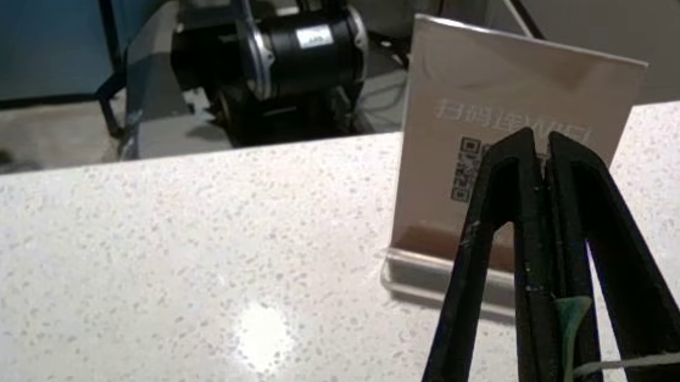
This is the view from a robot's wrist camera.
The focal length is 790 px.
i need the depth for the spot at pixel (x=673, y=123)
54.7 cm.
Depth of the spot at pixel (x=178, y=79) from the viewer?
150.7 cm.
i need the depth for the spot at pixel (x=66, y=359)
40.2 cm.
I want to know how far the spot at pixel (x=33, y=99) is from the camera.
186.6 cm.
